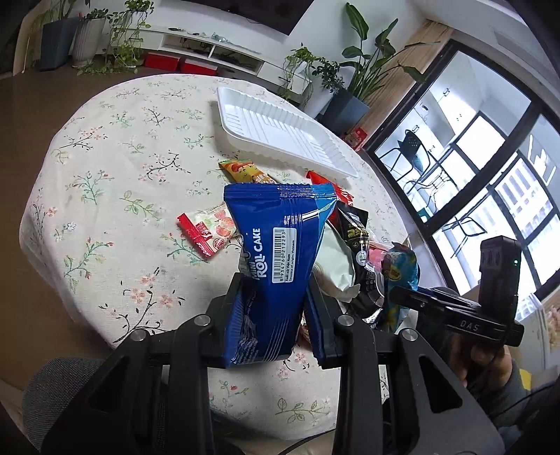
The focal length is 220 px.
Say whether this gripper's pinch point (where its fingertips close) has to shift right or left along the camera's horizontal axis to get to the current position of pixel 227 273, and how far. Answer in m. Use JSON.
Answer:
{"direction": "left", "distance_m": 0.036}

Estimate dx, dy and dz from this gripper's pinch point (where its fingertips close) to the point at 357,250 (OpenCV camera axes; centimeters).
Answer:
(8.1, -1.0, 6.6)

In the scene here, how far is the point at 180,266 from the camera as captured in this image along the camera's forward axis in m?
0.150

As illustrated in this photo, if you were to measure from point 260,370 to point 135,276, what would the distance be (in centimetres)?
10.9

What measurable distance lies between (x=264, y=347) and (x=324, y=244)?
0.115 m

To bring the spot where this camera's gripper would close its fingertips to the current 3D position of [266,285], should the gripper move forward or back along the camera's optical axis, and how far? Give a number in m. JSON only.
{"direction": "back", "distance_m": 0.036}

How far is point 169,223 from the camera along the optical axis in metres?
0.167

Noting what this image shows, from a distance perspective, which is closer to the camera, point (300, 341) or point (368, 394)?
point (368, 394)

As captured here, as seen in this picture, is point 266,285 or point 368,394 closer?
point 368,394

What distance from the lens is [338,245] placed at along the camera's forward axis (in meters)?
0.197

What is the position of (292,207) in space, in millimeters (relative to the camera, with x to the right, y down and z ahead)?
(9, -8, 96)

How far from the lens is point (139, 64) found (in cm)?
125.3

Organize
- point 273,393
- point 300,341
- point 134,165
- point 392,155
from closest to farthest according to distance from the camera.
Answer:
1. point 273,393
2. point 300,341
3. point 134,165
4. point 392,155

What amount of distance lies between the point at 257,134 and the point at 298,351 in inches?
12.71

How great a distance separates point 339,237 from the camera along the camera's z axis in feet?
0.660

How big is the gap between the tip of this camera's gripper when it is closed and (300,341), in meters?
0.067

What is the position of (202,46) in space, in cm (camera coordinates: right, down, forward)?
(-66.2, -167.0, 144.0)

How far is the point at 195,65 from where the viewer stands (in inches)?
59.42

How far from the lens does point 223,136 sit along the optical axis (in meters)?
0.286

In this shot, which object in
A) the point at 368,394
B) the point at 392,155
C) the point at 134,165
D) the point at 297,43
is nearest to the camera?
the point at 368,394

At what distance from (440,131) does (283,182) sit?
12.311 ft

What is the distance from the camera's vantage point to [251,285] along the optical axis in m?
0.101

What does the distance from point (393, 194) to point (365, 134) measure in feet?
2.436

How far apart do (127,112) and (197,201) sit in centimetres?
17.9

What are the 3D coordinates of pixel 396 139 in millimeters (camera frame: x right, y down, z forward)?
(1654, -1140, 2415)

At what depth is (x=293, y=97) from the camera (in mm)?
1966

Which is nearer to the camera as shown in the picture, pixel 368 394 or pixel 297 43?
pixel 368 394
